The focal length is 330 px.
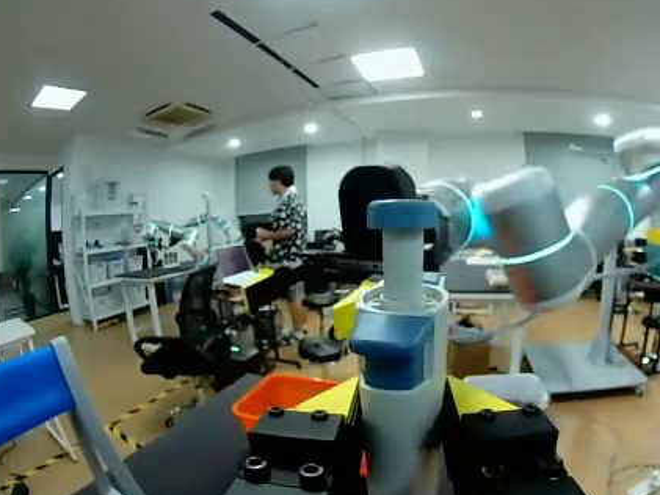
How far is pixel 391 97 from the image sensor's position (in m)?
3.54

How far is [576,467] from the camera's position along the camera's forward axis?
0.96 meters

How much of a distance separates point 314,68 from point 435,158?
2786 millimetres

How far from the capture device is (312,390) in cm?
57.6

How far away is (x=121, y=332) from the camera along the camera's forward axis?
11.251 ft

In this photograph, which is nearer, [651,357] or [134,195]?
[651,357]

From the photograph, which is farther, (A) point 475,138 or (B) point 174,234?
(A) point 475,138

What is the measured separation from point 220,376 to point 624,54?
426.5cm

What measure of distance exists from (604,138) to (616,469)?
528.6 centimetres

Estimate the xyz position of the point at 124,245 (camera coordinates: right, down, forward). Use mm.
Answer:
(-3109, -55, 4298)

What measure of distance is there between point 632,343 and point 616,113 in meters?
2.98

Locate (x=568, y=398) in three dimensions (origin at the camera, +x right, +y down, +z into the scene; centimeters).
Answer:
(142.9, 96.0, 151.6)

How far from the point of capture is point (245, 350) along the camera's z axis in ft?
8.60

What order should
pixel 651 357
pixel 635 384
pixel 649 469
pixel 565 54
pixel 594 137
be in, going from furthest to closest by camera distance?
pixel 594 137 > pixel 565 54 > pixel 651 357 > pixel 635 384 > pixel 649 469

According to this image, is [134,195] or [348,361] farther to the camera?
[134,195]

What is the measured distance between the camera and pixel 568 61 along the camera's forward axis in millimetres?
2147

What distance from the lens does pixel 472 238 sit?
39.1cm

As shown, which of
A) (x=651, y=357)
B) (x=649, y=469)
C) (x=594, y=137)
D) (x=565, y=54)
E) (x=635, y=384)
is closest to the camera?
(x=649, y=469)

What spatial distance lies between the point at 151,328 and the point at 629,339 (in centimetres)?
517.9

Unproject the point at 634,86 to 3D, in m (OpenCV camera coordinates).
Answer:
(3.140, -1.844, 2.138)

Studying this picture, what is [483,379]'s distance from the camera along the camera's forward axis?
1514 mm

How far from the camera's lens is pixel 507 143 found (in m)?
4.54

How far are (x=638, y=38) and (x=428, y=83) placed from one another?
7.538ft
